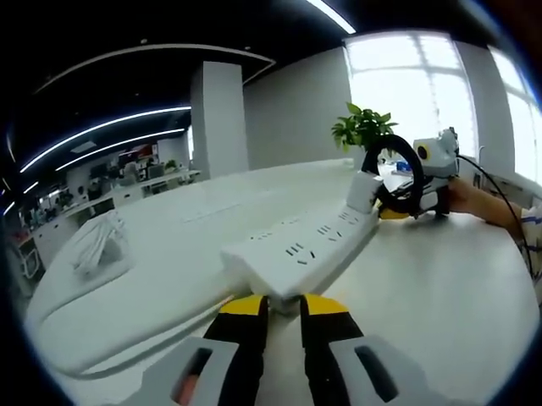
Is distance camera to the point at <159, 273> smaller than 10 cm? No
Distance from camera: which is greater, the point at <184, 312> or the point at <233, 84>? The point at <233, 84>
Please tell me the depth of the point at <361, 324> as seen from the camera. Around 9.2 cm
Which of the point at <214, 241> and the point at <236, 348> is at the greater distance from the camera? The point at <214, 241>
